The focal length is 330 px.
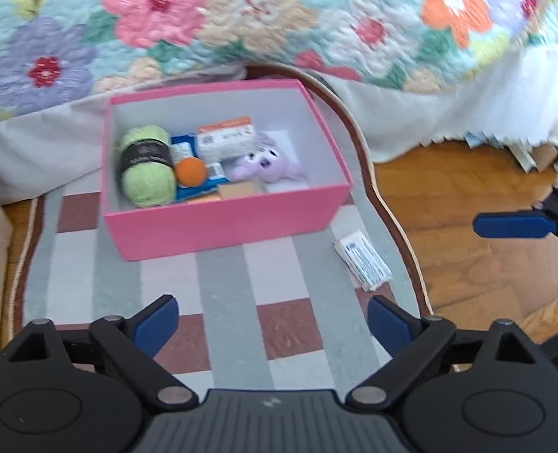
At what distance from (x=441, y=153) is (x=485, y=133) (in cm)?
12.7

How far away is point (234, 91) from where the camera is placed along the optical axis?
45.0cm

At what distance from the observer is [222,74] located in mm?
474

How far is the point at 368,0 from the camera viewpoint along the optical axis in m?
0.35

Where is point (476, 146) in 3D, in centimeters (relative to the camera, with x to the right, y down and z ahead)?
(50.2, -20.0, 71.3)

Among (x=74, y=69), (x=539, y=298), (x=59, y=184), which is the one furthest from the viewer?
(x=539, y=298)

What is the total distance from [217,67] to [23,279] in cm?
41.7

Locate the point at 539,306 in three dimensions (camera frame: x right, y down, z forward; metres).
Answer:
(0.491, 0.152, 0.464)

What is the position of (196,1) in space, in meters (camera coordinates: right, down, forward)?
(-0.104, -0.289, 0.342)

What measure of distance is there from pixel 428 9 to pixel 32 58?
528 millimetres

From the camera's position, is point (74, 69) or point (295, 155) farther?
point (295, 155)

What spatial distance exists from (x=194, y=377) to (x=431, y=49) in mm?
524

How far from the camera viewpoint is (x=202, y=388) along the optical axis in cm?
31.7

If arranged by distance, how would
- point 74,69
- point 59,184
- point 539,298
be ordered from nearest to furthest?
point 74,69
point 59,184
point 539,298

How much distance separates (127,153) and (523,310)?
2.224 ft

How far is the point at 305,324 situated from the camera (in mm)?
382

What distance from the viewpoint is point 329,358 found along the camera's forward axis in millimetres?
361

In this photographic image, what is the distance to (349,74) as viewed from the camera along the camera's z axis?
45.5 cm

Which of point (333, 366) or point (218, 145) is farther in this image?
point (218, 145)

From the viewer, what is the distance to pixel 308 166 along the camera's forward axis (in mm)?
490

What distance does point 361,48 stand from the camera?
0.41 m

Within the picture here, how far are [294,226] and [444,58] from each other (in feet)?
1.11

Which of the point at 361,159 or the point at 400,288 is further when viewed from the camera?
the point at 361,159
